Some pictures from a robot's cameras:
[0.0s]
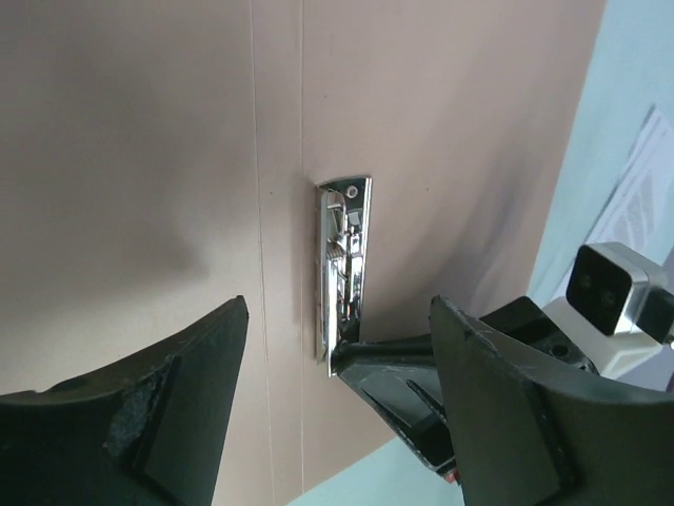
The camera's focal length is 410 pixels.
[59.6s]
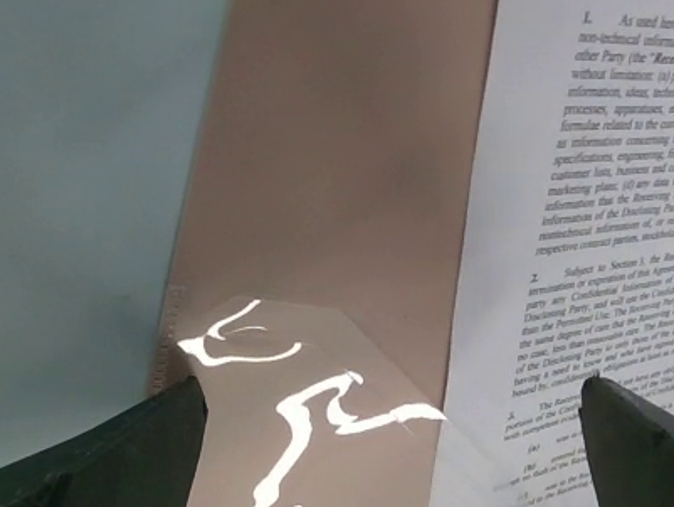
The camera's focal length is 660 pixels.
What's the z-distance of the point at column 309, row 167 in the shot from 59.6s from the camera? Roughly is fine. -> The camera is 14 cm from the point at column 309, row 167 in the shot from 59.6s.
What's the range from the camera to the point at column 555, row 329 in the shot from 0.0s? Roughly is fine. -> I'd estimate 23 cm.
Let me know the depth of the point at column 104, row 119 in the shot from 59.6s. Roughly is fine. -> The point at column 104, row 119 in the shot from 59.6s sits about 12 cm away.
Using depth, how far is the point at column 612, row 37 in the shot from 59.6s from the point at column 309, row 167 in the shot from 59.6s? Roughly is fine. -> Around 8 cm, point to point.
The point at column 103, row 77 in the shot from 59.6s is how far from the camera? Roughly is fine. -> Estimated at 12 cm.
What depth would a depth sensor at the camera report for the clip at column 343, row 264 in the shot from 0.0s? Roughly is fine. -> Close to 20 cm.
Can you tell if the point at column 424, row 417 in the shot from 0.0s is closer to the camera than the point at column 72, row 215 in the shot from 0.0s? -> nope
